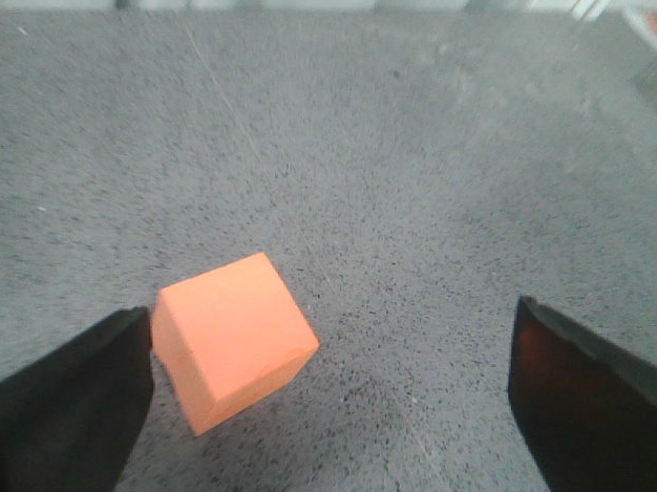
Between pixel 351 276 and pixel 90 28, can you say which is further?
pixel 90 28

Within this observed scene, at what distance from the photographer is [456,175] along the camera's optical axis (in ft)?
1.572

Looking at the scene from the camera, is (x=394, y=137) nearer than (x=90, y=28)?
No

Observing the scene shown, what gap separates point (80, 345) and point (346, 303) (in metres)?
0.282

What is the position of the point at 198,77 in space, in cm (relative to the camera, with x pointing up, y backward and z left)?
(14.2, -42.8, 10.9)

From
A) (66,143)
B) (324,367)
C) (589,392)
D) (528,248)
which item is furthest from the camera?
(528,248)

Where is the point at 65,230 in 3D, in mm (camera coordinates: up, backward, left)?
(10, -314, 159)

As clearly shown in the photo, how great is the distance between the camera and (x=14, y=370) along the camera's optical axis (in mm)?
264

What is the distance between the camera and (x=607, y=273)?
47.7cm

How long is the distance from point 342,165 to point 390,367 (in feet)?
0.575

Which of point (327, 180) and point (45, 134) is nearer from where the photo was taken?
point (45, 134)

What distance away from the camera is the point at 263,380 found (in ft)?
0.840

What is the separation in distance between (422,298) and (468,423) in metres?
0.089

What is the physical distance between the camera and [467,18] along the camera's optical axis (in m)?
0.670

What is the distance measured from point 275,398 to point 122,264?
0.400 feet

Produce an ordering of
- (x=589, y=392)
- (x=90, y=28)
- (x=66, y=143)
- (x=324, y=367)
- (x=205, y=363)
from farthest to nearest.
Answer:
(x=90, y=28), (x=66, y=143), (x=324, y=367), (x=205, y=363), (x=589, y=392)

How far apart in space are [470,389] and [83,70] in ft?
1.197

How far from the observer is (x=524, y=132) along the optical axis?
1.840 feet

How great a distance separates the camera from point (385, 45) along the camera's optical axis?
56.1cm

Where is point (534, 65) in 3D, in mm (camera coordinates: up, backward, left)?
(234, -660, -267)

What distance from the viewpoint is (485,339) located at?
384mm

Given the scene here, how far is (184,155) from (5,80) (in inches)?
5.13

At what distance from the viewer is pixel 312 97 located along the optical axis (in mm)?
468
